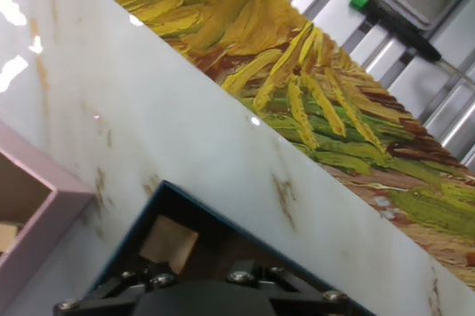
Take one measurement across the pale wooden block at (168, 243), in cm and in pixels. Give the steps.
Actual span: about 3.2 cm
Edges: (149, 234), (189, 254)
Span in pixels = sqrt((189 - 149)^2 + (254 - 234)^2) = 45 px
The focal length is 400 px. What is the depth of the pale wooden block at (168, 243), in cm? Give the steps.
Distance = focal length * actual span / span in pixels = 400 * 3.2 / 45 = 28.4 cm
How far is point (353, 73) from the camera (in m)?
0.312
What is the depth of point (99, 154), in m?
0.309
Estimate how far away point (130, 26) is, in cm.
31.9
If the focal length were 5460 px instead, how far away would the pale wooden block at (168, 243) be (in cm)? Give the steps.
Distance = focal length * actual span / span in pixels = 5460 * 3.2 / 45 = 388.3 cm
